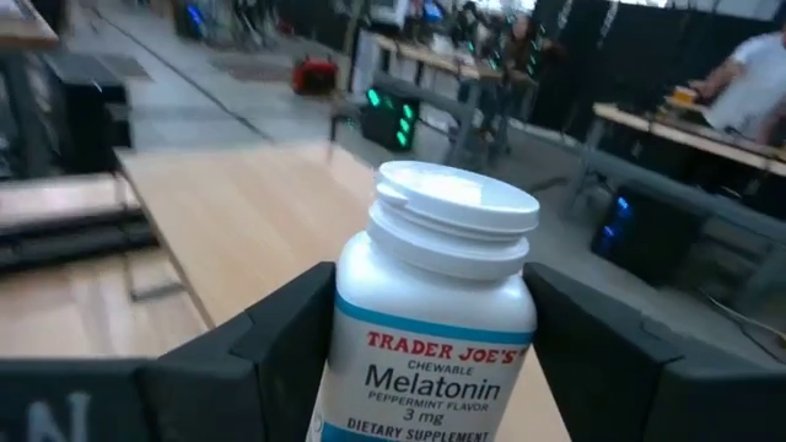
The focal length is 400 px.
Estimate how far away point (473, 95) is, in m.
2.611
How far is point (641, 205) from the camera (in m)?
2.238
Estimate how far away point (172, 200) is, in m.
0.263
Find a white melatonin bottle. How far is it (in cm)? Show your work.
Pixel: (432, 319)
Edge pixels: (335, 296), (535, 329)
Span in the image = √((535 - 335)² + (329 - 296)²) = 203 px
Physical span ≈ 4.6 cm
Depth = focal length × physical span / span in the image = 400 × 4.6 / 203 = 9.1 cm
